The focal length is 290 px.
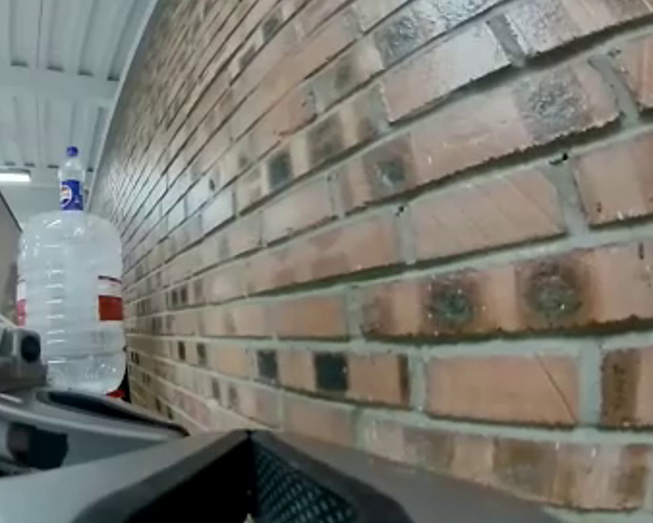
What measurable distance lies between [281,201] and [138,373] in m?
0.91

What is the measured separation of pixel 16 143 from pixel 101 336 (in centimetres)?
311.0

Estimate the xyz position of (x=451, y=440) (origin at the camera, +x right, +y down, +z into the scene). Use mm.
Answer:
(104, 136, 206)

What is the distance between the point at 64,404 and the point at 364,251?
25.9cm

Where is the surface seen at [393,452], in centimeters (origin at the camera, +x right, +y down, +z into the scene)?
(6.7, 16.7, 23.5)

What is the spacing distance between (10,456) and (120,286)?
0.59 m

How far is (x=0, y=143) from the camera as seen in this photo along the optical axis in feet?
5.45

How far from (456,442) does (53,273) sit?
0.69m

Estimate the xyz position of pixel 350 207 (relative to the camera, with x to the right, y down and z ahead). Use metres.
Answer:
(0.024, -0.052, 0.285)

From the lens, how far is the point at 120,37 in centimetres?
137.0

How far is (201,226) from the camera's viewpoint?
0.50 m

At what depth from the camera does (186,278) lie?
0.54 meters

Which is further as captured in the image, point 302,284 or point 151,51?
point 151,51

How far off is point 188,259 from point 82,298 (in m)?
0.24

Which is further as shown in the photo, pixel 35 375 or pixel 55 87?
pixel 55 87

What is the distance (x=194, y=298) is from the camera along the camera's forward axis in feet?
1.69

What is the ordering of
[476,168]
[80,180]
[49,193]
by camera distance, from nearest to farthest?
1. [476,168]
2. [80,180]
3. [49,193]

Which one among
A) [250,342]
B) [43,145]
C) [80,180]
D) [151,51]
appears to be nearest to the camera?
[250,342]

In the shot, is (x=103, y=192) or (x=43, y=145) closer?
(x=103, y=192)

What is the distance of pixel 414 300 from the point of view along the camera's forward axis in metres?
0.24

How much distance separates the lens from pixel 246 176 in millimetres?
404

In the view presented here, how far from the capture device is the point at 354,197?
28.2 cm

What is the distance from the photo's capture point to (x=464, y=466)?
0.641 ft
